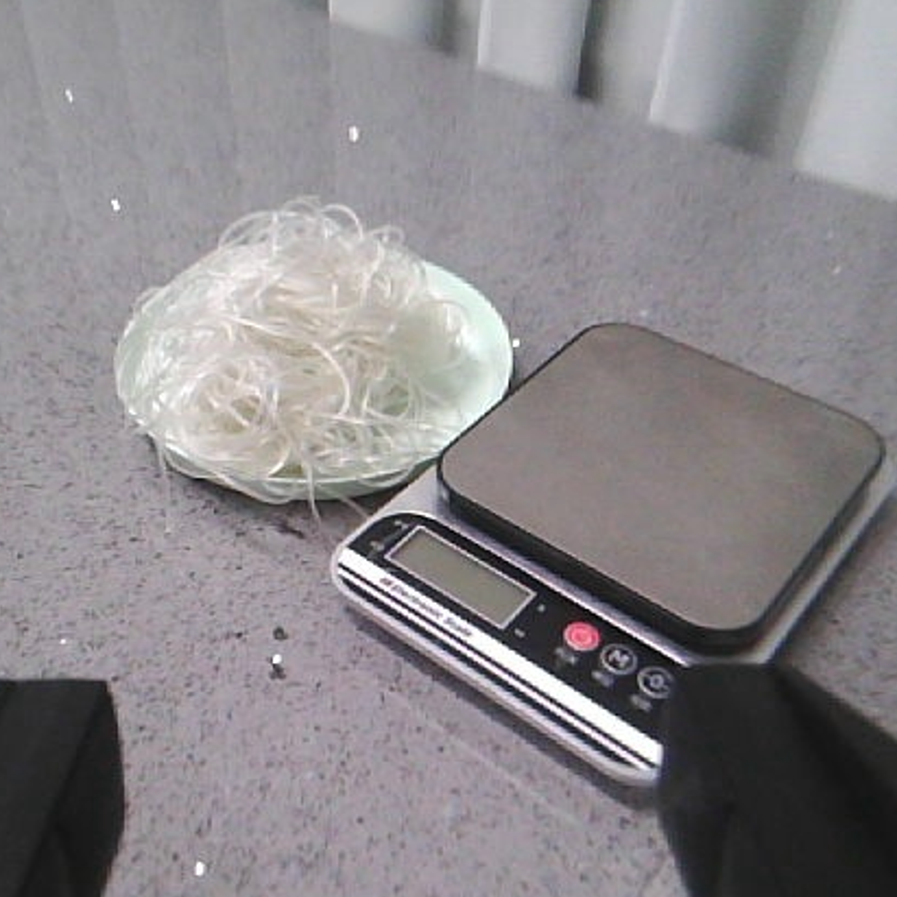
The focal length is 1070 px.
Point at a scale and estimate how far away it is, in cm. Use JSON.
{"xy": [647, 513], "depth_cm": 40.8}
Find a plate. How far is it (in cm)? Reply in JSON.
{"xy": [476, 383], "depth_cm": 49.9}
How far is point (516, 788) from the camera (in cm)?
36.2
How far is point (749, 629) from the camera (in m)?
0.370
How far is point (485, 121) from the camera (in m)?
0.744
